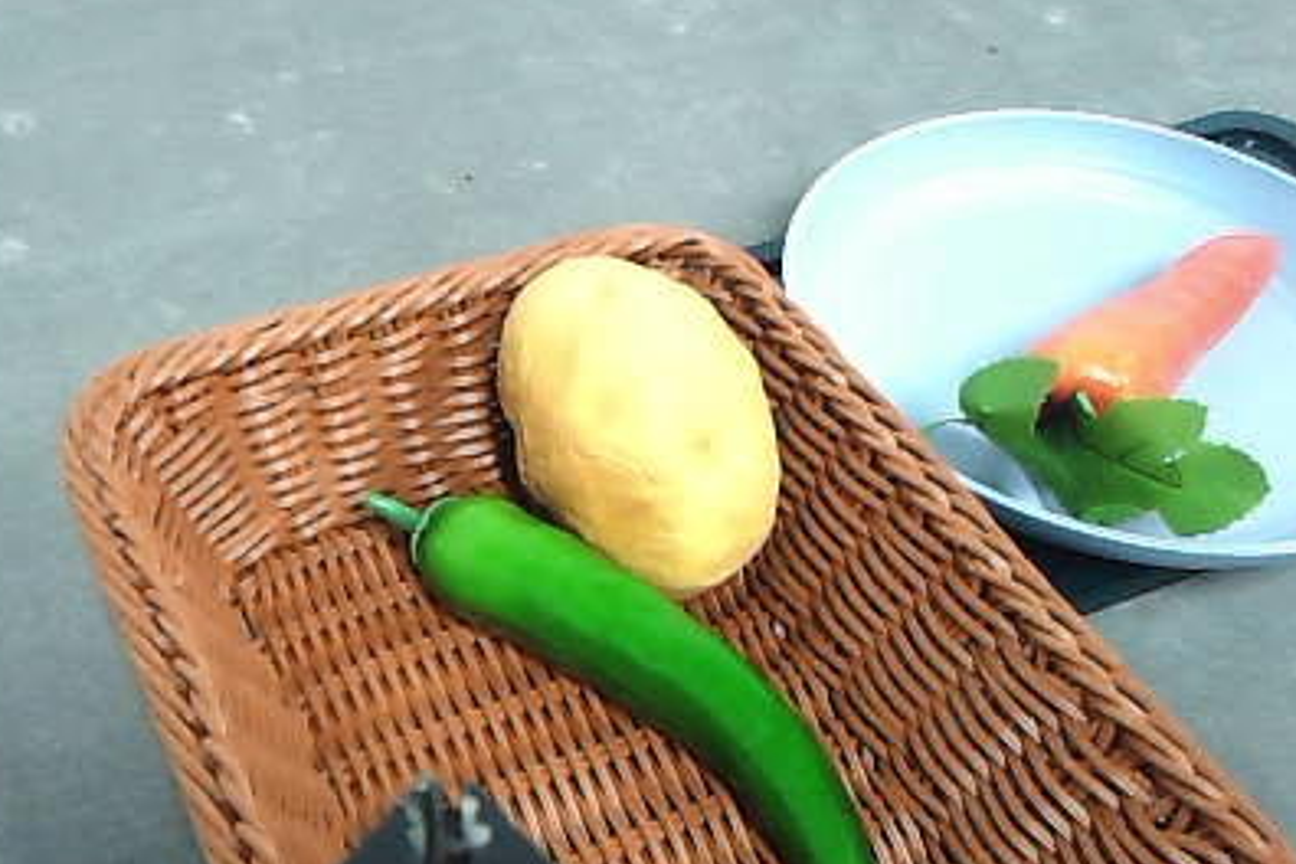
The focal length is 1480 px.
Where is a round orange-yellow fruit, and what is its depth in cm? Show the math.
Location: (636, 420)
Opposite edges: (506, 320), (776, 510)
Size in the image = sqrt((776 - 506)^2 + (510 - 320)^2) = 330 px
Physical size ≈ 8.4 cm
Distance from the camera = focal length * physical size / size in the image = 1480 * 8.4 / 330 = 37.7 cm
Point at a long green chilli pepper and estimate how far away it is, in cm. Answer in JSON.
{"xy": [669, 682], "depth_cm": 35.1}
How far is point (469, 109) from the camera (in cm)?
56.9
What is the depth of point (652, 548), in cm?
36.3
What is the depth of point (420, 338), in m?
0.402
